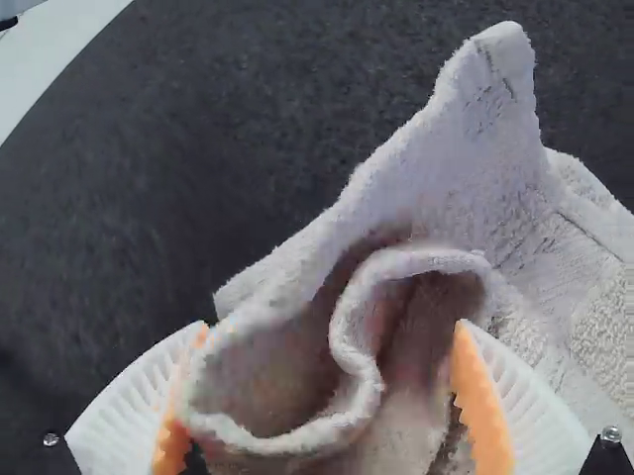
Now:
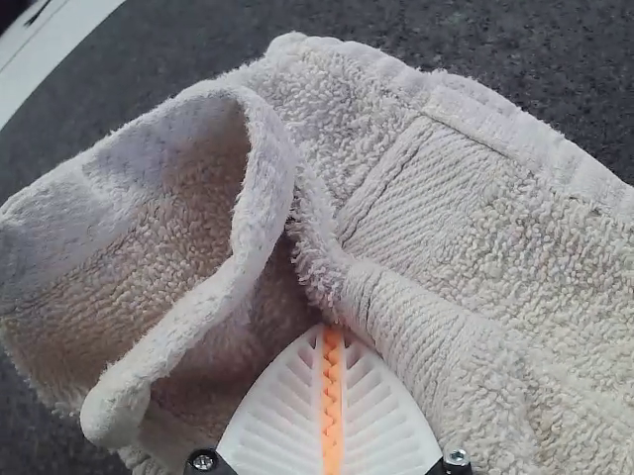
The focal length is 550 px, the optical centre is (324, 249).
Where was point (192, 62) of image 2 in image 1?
[289, 62]
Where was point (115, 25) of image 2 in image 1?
out of view
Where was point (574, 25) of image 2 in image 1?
out of view
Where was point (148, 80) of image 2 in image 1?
[237, 73]
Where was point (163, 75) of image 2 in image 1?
[256, 71]
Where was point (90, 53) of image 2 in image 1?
[150, 25]
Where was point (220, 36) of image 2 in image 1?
[317, 36]
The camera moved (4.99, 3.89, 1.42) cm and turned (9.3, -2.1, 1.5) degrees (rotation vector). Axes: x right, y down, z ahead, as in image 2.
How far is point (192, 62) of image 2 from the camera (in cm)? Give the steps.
Match in image 1: (289, 62)
Lens distortion: too large to triangulate
Estimated depth ≈ 22.3 cm
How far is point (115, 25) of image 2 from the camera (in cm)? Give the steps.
Match in image 1: out of view, so can't triangulate
Estimated depth ≈ 29.3 cm
